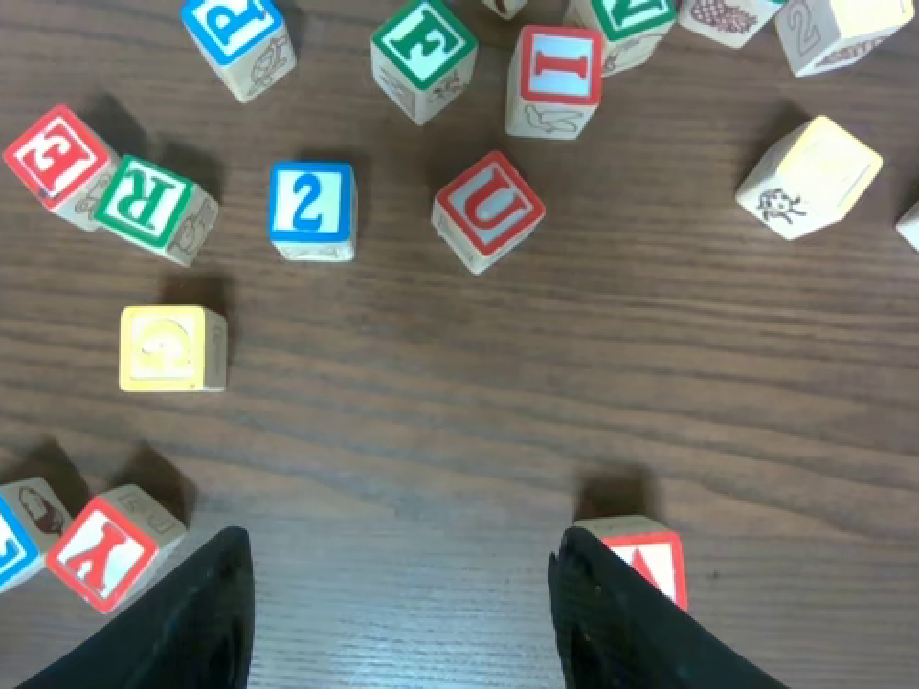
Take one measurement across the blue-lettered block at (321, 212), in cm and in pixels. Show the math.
Actual span ≈ 3.0 cm
Endpoints: (270, 212), (355, 212)
Span in pixels = 355 − 270 = 85 px
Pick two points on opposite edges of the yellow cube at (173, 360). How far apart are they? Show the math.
Actual span ≈ 3.0 cm
Endpoints: (173, 307), (173, 391)
Span in pixels = 391 − 307 = 84 px
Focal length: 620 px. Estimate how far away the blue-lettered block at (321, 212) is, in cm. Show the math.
Depth = focal length × actual span / span in pixels = 620 × 3.0 / 85 = 21.9 cm
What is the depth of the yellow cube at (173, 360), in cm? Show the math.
Depth = focal length × actual span / span in pixels = 620 × 3.0 / 84 = 22.1 cm
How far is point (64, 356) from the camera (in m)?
0.25
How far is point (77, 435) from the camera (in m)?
0.25
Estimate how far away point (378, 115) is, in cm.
25.9
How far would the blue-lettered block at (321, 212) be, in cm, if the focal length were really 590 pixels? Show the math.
Depth = focal length × actual span / span in pixels = 590 × 3.0 / 85 = 20.8 cm
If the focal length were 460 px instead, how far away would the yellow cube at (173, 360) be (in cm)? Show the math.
Depth = focal length × actual span / span in pixels = 460 × 3.0 / 84 = 16.4 cm
